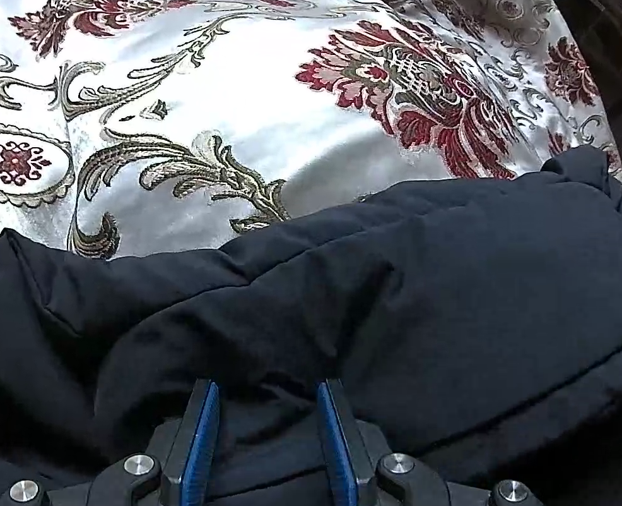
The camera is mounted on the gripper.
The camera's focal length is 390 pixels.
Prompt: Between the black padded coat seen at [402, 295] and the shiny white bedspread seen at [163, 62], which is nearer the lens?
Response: black padded coat

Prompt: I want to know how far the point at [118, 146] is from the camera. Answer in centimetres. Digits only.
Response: 16.7

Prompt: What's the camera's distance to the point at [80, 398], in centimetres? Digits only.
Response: 9.8

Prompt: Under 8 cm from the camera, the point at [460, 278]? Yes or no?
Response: no

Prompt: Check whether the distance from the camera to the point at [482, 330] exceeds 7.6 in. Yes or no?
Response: no

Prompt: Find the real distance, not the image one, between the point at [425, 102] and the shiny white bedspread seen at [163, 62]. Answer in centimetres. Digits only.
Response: 15.1

